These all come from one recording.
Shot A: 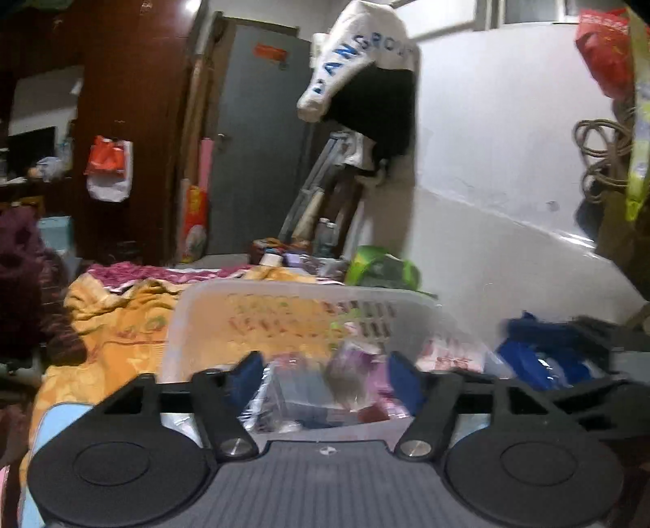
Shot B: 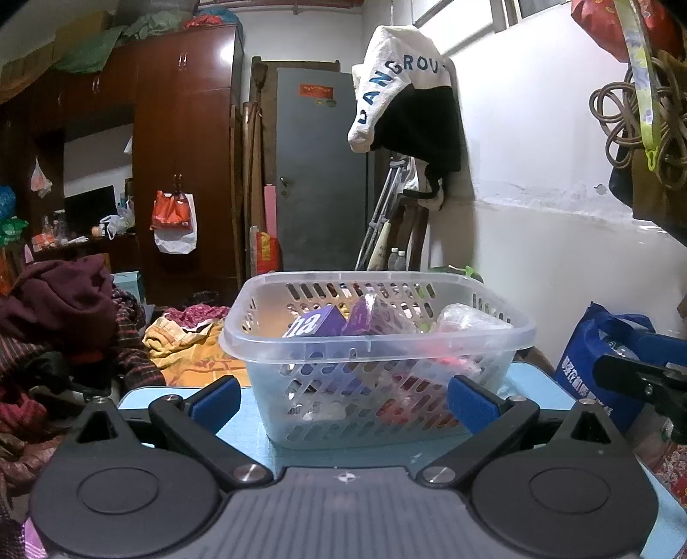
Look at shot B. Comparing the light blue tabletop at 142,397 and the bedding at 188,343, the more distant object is the bedding.
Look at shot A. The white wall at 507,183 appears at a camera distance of 73 cm.
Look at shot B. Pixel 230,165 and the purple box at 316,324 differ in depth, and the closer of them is the purple box at 316,324.
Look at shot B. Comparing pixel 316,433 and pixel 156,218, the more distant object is pixel 156,218.
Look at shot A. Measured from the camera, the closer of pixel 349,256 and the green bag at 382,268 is the green bag at 382,268.
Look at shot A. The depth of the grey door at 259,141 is 222 cm.
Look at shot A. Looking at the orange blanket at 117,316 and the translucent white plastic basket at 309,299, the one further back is the orange blanket.
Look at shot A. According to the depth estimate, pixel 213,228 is 238 cm from the camera.
